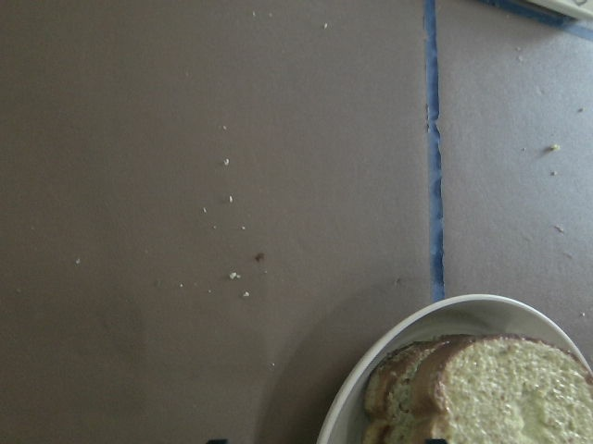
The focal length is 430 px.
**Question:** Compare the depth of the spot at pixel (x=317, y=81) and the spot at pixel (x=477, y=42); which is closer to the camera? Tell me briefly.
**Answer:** Closer: the spot at pixel (x=317, y=81)

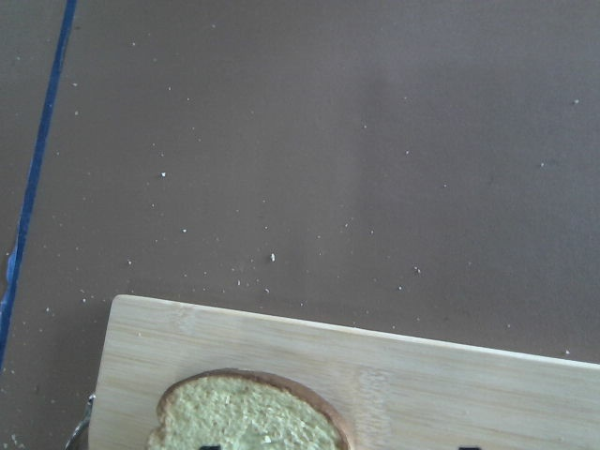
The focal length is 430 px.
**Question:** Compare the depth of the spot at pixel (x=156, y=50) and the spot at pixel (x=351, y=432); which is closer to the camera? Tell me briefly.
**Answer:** Closer: the spot at pixel (x=351, y=432)

